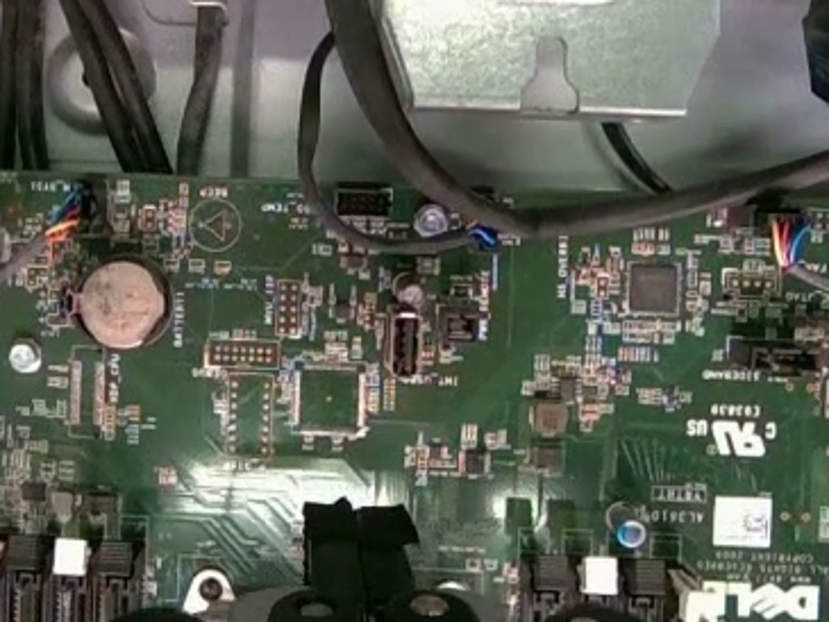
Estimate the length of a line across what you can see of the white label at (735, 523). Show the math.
True span ≈ 1.3 cm
Opposite edges: (714, 523), (771, 523)
Apparent span = 771 - 714 = 57 px
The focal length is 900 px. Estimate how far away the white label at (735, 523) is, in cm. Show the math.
Distance = focal length × true span / apparent span = 900 × 1.3 / 57 = 20.5 cm
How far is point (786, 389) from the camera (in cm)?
20.6
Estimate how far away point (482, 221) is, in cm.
17.6
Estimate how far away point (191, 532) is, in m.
0.21
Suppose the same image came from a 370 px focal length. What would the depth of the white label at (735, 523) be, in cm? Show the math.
Distance = focal length × true span / apparent span = 370 × 1.3 / 57 = 8.4 cm
